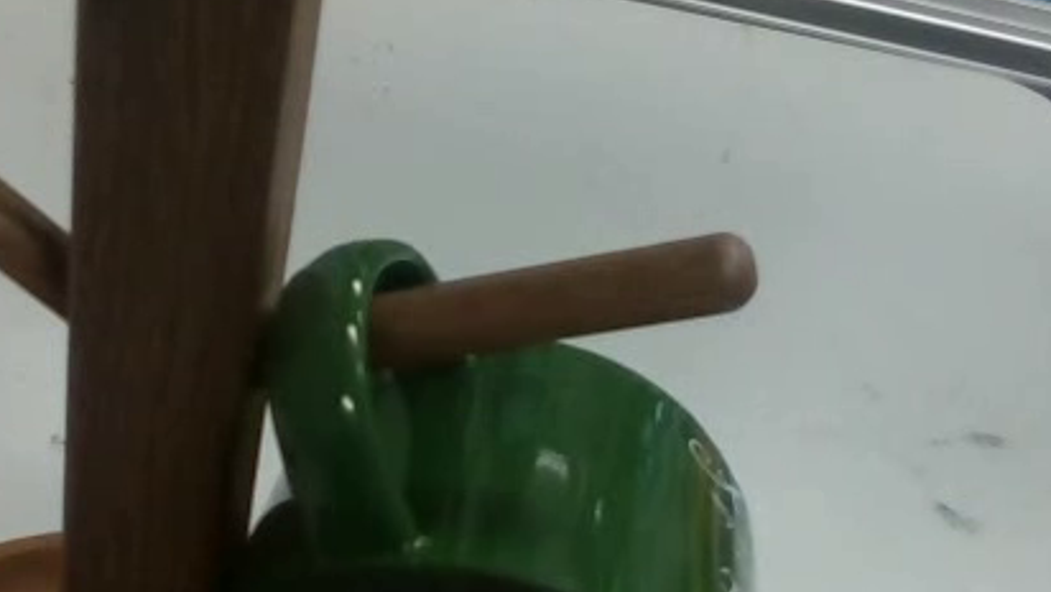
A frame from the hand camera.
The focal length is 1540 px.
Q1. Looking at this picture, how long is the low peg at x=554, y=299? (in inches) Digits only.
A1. 1.9

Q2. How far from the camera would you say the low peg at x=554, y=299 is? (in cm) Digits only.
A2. 18.3

